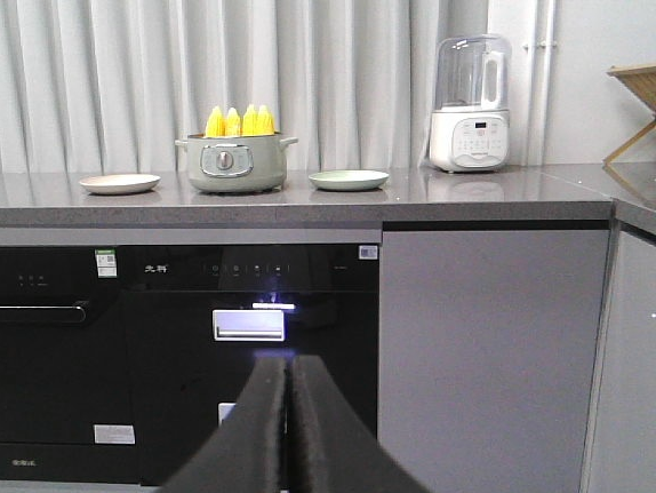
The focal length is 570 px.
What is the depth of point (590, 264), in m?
1.17
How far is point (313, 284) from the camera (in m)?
1.25
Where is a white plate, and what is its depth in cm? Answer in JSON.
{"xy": [342, 183], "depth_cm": 130.8}
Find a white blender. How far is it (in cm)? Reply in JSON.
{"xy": [469, 125], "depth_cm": 151.8}
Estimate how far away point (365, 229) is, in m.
1.20
